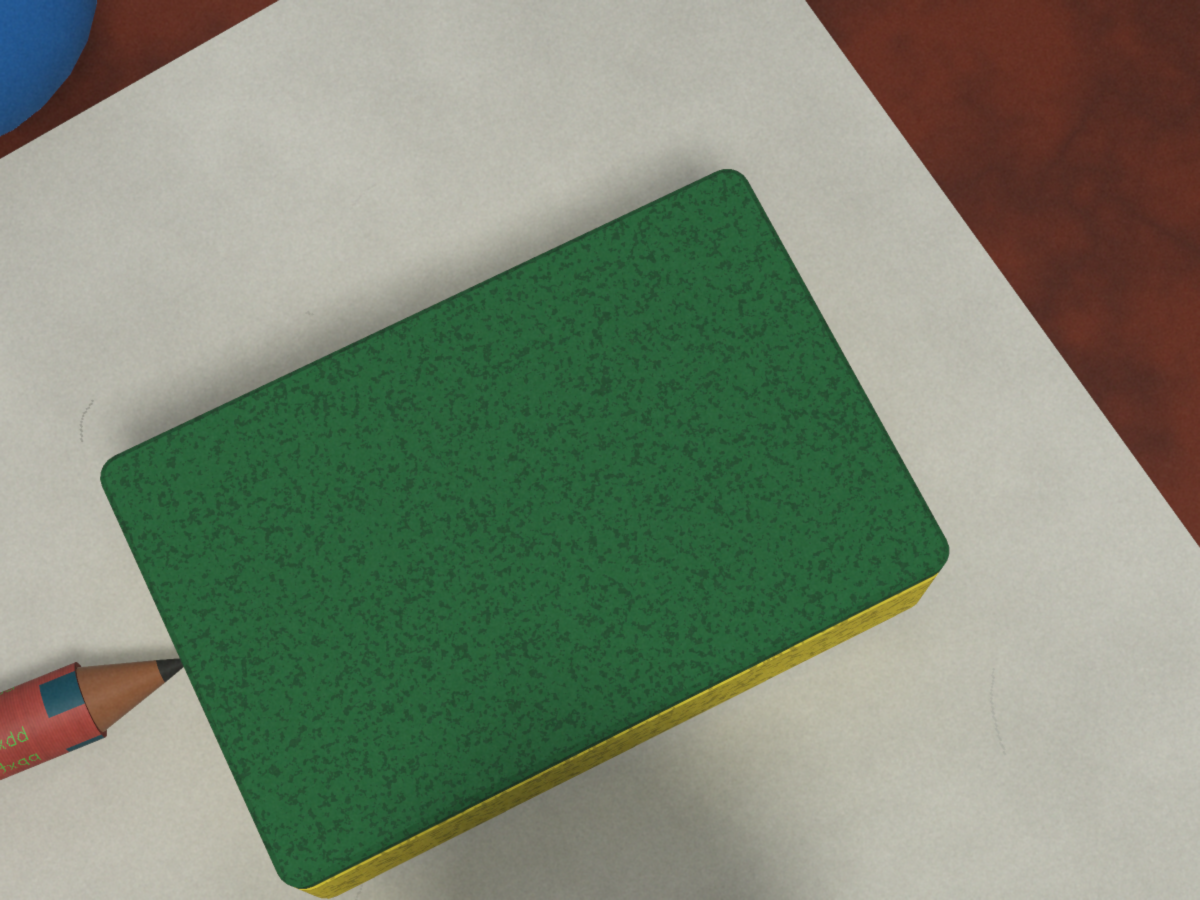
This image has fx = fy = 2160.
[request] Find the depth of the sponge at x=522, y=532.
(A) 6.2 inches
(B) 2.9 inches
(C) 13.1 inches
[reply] C
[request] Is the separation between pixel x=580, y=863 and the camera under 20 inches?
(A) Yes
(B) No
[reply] A
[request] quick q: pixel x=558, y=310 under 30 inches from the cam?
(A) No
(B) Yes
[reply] B
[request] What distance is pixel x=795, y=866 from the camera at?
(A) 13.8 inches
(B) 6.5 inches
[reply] A
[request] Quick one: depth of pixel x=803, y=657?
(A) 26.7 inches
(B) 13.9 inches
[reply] B
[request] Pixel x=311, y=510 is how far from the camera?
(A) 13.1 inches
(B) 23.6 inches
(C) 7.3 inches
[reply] A
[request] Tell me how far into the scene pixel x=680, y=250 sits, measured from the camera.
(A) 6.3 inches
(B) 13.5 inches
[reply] B
